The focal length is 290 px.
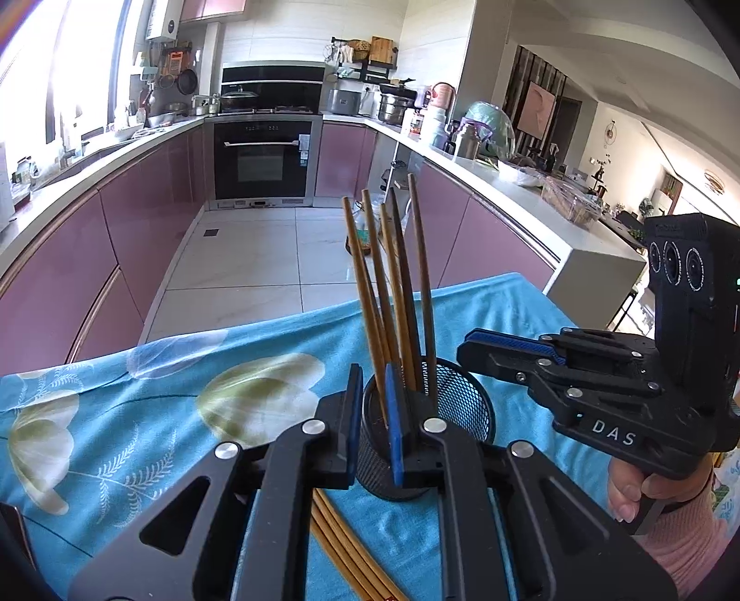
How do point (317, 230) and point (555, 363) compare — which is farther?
point (317, 230)

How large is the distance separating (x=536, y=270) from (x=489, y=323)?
34.4 cm

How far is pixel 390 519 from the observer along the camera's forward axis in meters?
0.179

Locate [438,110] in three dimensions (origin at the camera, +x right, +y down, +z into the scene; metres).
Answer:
(0.388, -1.106, 1.379)

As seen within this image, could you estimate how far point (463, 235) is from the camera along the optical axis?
922 millimetres

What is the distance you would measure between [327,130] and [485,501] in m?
2.257

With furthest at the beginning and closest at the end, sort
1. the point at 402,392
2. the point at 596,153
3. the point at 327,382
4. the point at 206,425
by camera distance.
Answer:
the point at 596,153 > the point at 327,382 > the point at 206,425 > the point at 402,392

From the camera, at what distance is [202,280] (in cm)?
138.4

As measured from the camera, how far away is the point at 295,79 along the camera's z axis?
181.1cm

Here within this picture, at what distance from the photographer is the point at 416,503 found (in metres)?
0.193

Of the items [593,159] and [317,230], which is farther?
[593,159]

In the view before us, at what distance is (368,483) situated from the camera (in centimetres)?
19.3

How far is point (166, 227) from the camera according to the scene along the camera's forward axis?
1228 millimetres

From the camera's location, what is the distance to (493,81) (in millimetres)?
1236

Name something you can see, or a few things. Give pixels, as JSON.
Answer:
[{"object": "black mesh cup", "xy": [463, 393]}, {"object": "loose chopsticks", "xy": [342, 550]}]

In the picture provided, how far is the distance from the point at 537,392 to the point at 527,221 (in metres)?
0.637

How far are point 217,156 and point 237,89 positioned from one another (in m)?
0.670

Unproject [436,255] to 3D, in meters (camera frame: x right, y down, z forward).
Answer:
(0.255, -0.174, 1.116)
